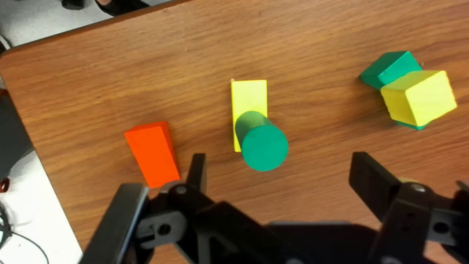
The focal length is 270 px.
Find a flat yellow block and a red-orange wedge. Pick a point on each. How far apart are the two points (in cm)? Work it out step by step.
Flat yellow block: pixel (250, 96), depth ≈ 22.2 cm
Red-orange wedge: pixel (154, 158), depth ≈ 23.0 cm
Gap across the image ≈ 9.7 cm
Depth gap = 23.0 - 22.2 = 0.8 cm
Distance = √(gap across the image² + depth gap²) = √(9.7² + 0.8²) = 9.7 cm
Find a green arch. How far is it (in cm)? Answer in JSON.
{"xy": [394, 68], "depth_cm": 20.4}
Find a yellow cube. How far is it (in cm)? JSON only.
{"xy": [427, 96], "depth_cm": 18.2}
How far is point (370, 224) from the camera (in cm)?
26.9
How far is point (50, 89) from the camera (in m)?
0.227
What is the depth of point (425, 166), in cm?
25.5
